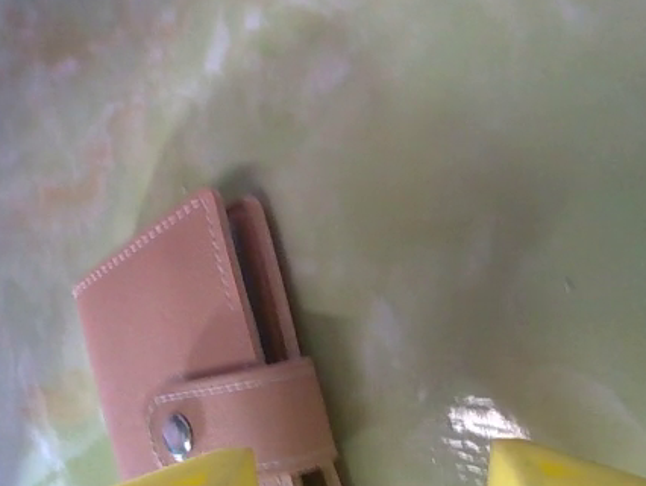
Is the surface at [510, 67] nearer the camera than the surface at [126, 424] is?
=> yes
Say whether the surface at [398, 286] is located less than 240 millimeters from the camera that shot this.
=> yes
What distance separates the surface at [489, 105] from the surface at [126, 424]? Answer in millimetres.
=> ~127 millimeters
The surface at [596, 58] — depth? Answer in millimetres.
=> ~91 millimeters
